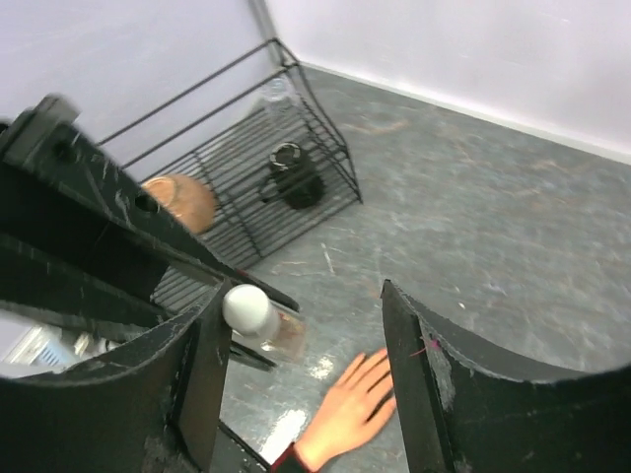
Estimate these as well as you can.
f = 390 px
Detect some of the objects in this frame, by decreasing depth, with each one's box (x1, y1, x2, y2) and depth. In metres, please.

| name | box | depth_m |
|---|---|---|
| black wire rack | [99, 38, 362, 310] | 0.755 |
| black mug | [268, 143, 325, 210] | 0.658 |
| clear plastic bottle | [262, 76, 301, 133] | 0.619 |

